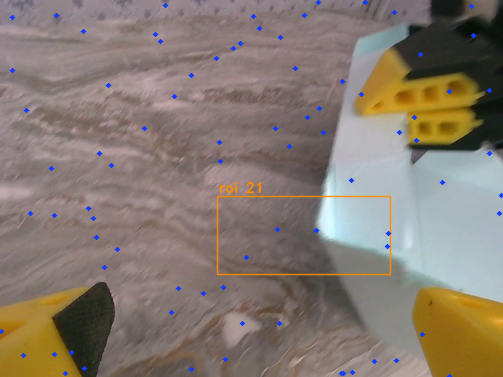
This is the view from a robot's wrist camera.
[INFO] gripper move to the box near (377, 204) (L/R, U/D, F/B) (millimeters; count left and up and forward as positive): (-55, 3, 59)
